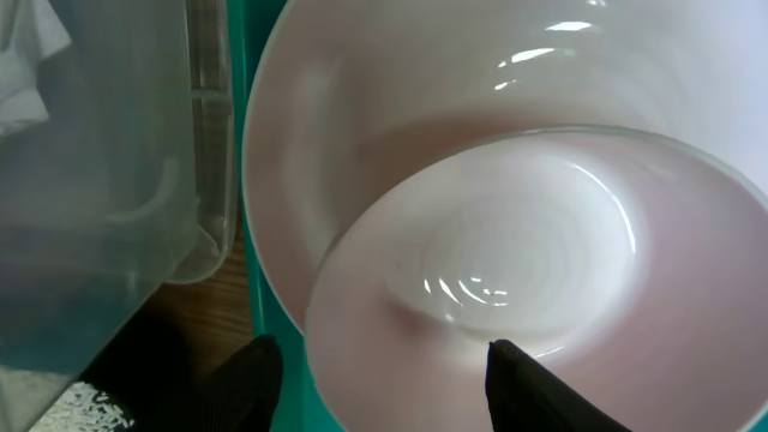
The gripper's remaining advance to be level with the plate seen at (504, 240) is 48 mm.
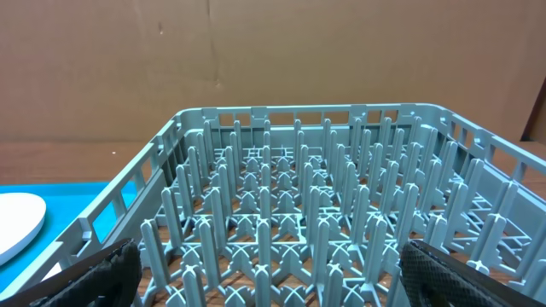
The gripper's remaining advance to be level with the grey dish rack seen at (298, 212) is 234 mm.
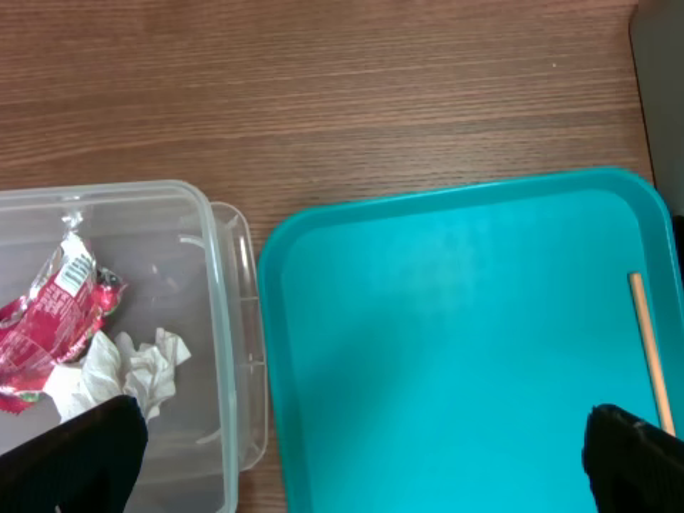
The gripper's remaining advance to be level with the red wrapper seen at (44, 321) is 178 mm.
